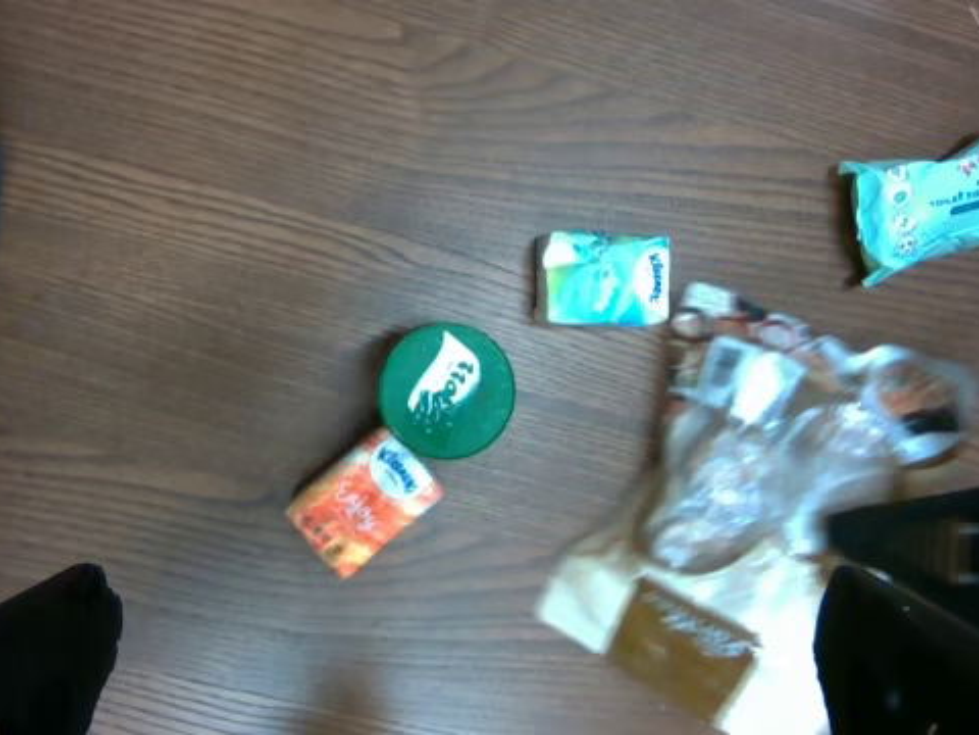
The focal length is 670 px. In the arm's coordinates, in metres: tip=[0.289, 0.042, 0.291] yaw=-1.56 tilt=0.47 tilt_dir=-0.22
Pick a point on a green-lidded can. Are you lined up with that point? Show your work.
Green-lidded can: pixel (447, 388)
Going straight down, the gripper lands at: (379, 427)
Error right in the image ≈ 0.029 m
Error up in the image ≈ 0.024 m
Image right, in the arm's axes = (cos(yaw), sin(yaw)) = (cos(-1.56), sin(-1.56)) = (0.011, -1.000)
Image up, in the arm's axes = (-sin(yaw), cos(yaw)) = (1.000, 0.011)
Move = error right · image right + error up · image up = 0.029 · (0.011, -1.000) + 0.024 · (1.000, 0.011) = (0.024, -0.029) m
New position = tip + move = (0.289, 0.042) + (0.024, -0.029) = (0.313, 0.013) m
Length of the move = √(0.024² + (-0.029)²) = 0.038 m
Lined up (within 0.02 m)? 0.038 ≥ 0.02, so no
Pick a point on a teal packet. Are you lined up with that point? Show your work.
Teal packet: pixel (937, 207)
Going straight down, the gripper lands at: (379, 427)
Error right in the image ≈ 0.328 m
Error up in the image ≈ 0.131 m
Image right, in the arm's axes = (cos(yaw), sin(yaw)) = (cos(-1.56), sin(-1.56)) = (0.011, -1.000)
Image up, in the arm's axes = (-sin(yaw), cos(yaw)) = (1.000, 0.011)
Move = error right · image right + error up · image up = 0.328 · (0.011, -1.000) + 0.131 · (1.000, 0.011) = (0.135, -0.327) m
New position = tip + move = (0.289, 0.042) + (0.135, -0.327) = (0.424, -0.285) m
Length of the move = √(0.135² + (-0.327)²) = 0.354 m
Lined up (within 0.02 m)? 0.354 ≥ 0.02, so no
